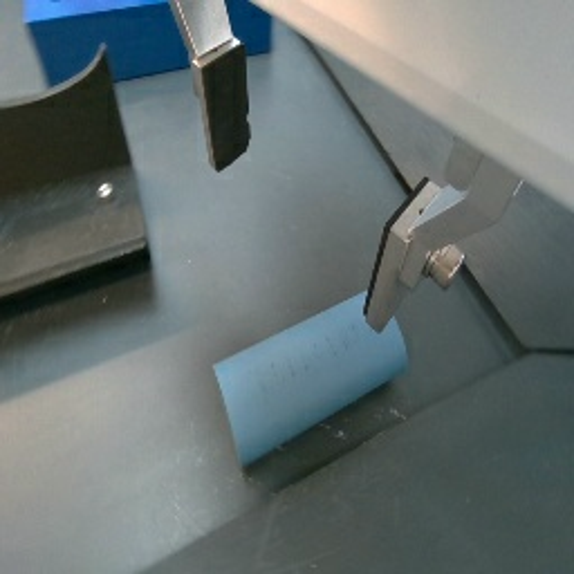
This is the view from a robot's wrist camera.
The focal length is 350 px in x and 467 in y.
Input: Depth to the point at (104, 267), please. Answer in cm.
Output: Roughly 23.5 cm.
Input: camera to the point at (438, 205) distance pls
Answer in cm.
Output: I'd estimate 10.1 cm.
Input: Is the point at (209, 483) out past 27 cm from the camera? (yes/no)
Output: no
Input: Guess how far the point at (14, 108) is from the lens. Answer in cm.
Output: 22.5 cm.
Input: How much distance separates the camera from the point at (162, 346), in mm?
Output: Close to 212 mm.
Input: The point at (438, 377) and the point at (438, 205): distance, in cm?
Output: Looks like 13.7 cm.
